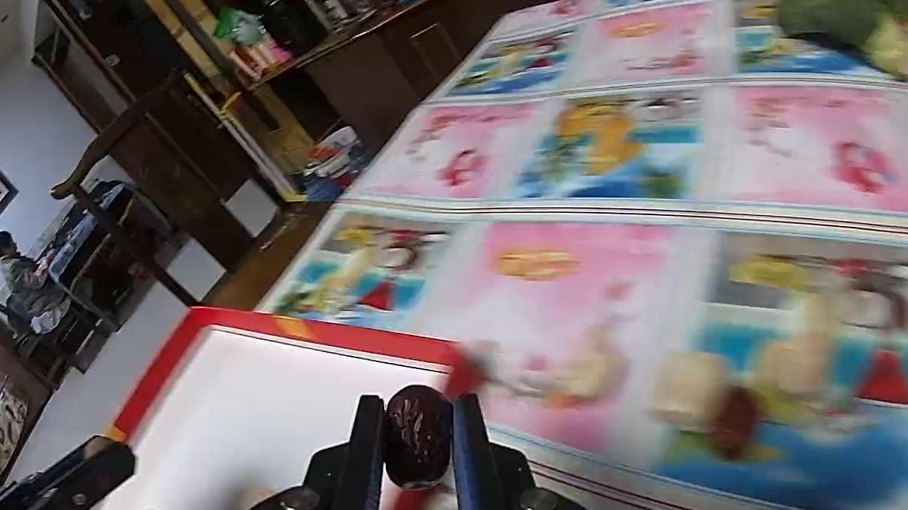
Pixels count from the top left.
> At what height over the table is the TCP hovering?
7.6 centimetres
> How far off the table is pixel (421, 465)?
8.2 centimetres
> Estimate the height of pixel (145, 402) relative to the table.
3.0 centimetres
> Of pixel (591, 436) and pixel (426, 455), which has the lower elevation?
Pixel (591, 436)
